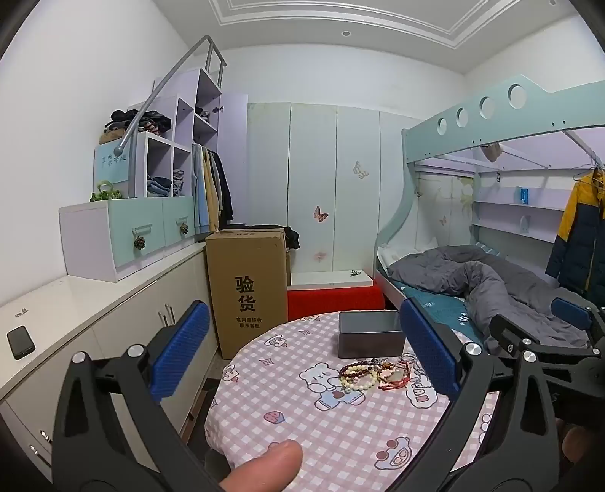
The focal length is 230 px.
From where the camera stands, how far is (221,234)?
4.331ft

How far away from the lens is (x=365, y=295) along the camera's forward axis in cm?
172.5

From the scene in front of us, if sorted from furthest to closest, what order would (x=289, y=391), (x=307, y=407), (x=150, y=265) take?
(x=150, y=265) > (x=289, y=391) > (x=307, y=407)

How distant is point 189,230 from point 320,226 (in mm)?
1079

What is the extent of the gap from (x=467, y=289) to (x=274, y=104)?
203.1 cm

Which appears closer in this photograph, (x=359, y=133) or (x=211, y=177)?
(x=211, y=177)

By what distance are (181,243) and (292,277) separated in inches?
38.28

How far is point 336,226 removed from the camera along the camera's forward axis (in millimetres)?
1981

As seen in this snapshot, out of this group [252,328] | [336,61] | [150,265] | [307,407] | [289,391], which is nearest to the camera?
[307,407]

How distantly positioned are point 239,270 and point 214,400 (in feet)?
3.216

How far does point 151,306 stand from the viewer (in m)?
0.711

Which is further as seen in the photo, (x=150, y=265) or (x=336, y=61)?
(x=336, y=61)

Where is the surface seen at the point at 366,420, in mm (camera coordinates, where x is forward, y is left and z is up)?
(285, -98, -275)

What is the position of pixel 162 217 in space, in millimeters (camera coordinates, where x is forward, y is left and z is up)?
(967, 661, 129)

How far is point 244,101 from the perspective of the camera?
1.642m

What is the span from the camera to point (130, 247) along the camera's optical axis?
72.8cm

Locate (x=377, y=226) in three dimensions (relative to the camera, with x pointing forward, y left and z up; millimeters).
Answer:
(1992, -658, 171)

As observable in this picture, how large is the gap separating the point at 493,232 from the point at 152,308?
2.663m

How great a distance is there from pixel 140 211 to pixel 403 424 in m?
1.049

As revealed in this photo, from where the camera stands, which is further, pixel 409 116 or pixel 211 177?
pixel 409 116

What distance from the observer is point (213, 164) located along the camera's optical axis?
1.502 metres

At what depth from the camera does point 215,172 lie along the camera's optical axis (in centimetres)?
152.2

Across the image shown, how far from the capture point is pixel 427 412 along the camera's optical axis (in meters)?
0.273
